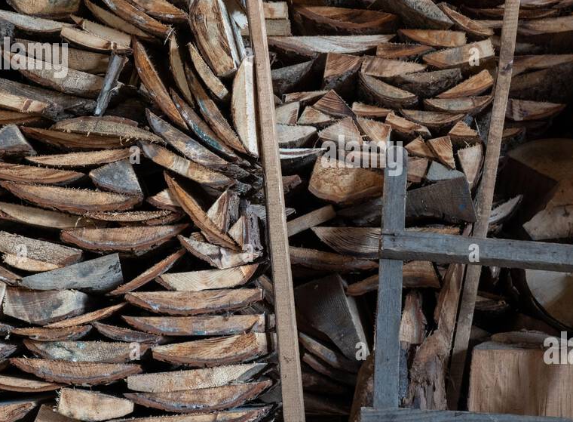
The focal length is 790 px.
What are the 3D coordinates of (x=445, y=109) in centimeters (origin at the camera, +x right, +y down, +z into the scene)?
(49, -31, 240)

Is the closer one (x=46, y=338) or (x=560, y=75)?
(x=46, y=338)

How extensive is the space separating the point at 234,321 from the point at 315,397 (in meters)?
0.39

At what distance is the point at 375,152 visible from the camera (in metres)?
2.32

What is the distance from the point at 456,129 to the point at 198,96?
796mm

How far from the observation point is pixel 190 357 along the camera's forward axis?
6.95 ft

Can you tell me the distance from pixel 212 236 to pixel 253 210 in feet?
0.61

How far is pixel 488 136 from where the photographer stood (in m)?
2.37

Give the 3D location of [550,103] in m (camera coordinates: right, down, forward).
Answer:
(0.89, -0.36, 2.57)

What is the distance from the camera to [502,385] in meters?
2.01

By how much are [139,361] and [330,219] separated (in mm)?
669

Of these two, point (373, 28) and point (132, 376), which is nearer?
point (132, 376)

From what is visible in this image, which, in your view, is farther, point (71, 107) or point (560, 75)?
point (560, 75)

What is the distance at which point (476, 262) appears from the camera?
6.48ft

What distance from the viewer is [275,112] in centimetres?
231

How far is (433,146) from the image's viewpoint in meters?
2.33

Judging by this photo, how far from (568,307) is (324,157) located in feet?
2.77

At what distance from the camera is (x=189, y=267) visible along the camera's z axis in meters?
2.21

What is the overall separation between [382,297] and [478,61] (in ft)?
2.95

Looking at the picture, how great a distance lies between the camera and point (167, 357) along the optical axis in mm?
2102

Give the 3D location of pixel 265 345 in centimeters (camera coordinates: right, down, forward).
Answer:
(-6, 37, 219)
